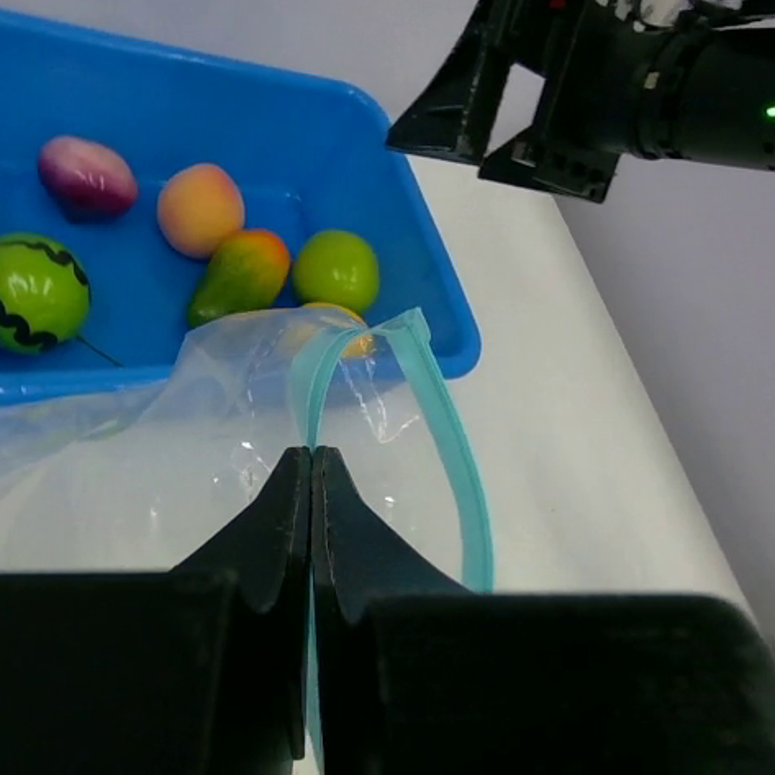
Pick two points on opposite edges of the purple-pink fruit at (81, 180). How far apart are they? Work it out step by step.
Actual size: about 6.0 cm
Opposite edges: (56, 199), (117, 154)
Apparent size = sqrt((117 - 56)^2 + (199 - 154)^2) = 76 px
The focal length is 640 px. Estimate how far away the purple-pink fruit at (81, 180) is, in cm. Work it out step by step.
Distance = focal length * actual size / apparent size = 640 * 6.0 / 76 = 50.5 cm
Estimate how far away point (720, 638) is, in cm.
3.3
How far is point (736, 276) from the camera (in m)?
0.741
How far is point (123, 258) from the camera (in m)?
0.547
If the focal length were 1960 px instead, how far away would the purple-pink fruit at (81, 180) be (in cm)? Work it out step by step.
Distance = focal length * actual size / apparent size = 1960 * 6.0 / 76 = 154.7 cm
